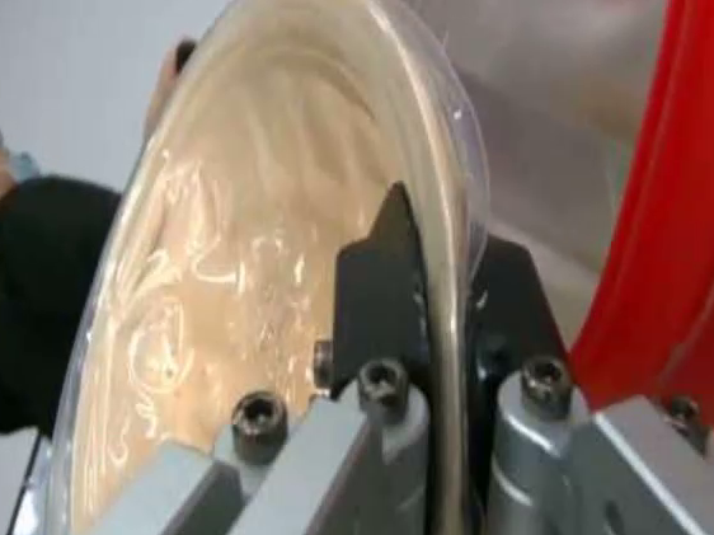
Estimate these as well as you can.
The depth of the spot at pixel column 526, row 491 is 9.5 cm.
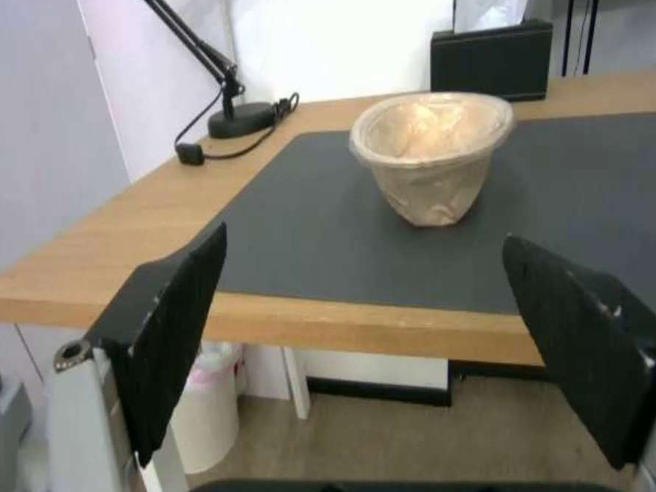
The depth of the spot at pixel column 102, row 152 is 99.9 cm.
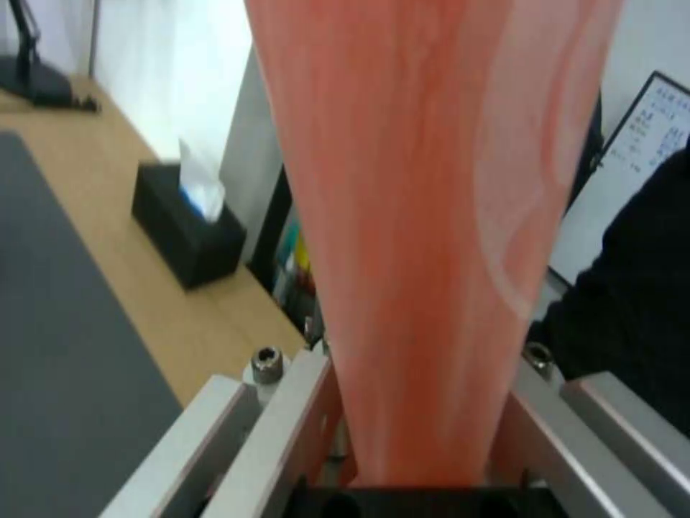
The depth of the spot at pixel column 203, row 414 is 7.4 cm.
